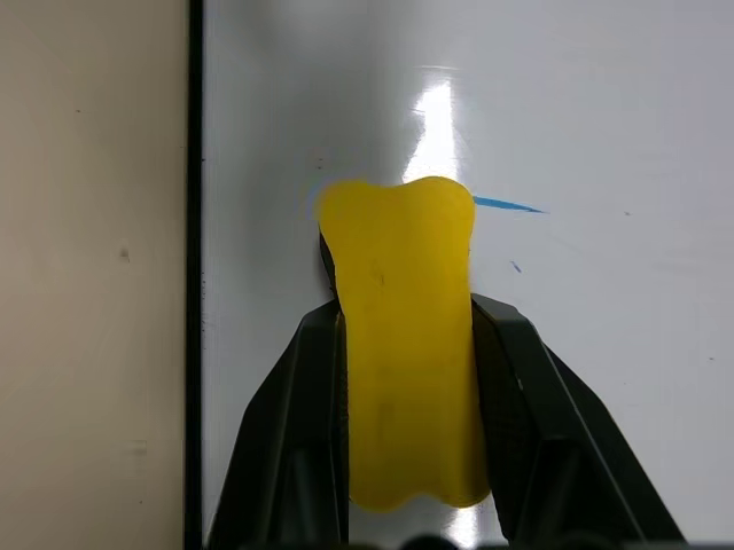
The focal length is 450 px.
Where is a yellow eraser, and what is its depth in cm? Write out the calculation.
Location: (404, 345)
Edge pixels: (394, 186), (411, 499)
Size in pixels = √((411 - 394)² + (499 - 186)²) = 313 px
Actual size ≈ 5.9 cm
Distance from the camera = focal length · actual size / size in pixels = 450 · 5.9 / 313 = 8.5 cm
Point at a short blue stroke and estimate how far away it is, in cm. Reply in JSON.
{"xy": [507, 206], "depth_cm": 12.4}
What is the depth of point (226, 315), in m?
0.115
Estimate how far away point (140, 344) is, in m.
0.111
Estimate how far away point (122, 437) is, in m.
0.108
